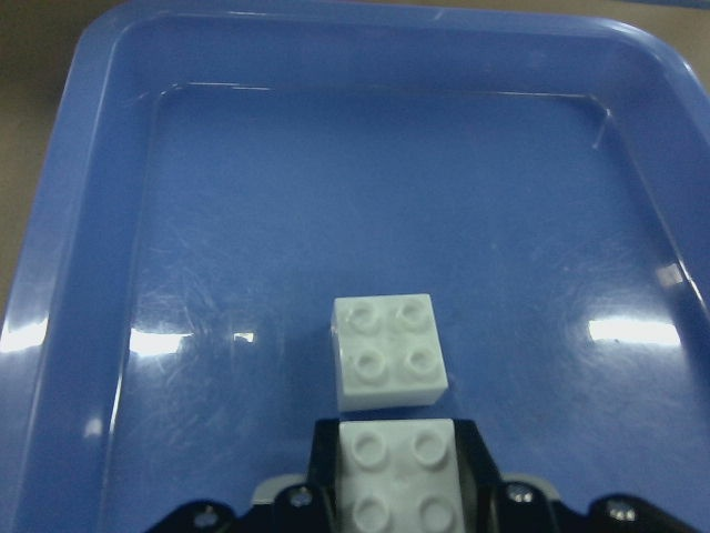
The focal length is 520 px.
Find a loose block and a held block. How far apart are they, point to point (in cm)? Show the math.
Loose block: at (389, 350), depth ≈ 16.1 cm
Held block: at (396, 479), depth ≈ 14.3 cm
Gap across the image ≈ 3.3 cm
Depth gap = 16.1 - 14.3 = 1.8 cm
Straight-line distance = √(gap across the image² + depth gap²) = √(3.3² + 1.8²) = 3.8 cm
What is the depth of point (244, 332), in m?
0.18
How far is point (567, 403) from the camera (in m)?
0.18
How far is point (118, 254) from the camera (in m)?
0.18
